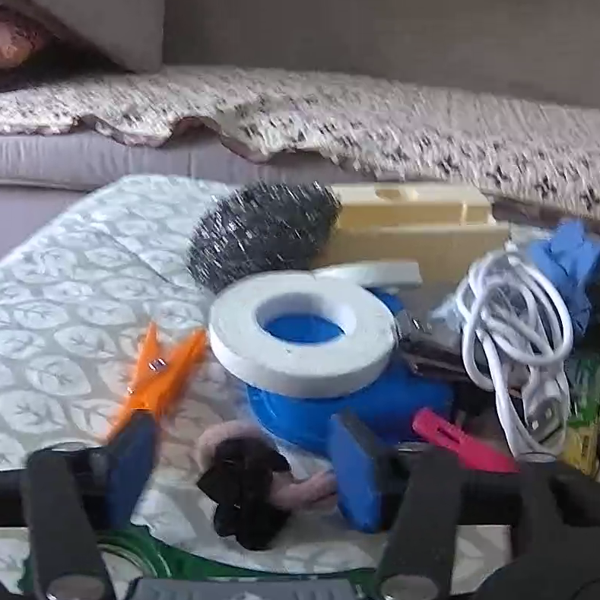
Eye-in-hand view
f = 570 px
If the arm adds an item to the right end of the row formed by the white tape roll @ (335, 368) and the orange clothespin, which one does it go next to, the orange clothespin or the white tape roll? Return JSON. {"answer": "the white tape roll"}
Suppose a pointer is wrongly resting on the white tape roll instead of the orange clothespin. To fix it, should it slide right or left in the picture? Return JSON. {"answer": "left"}
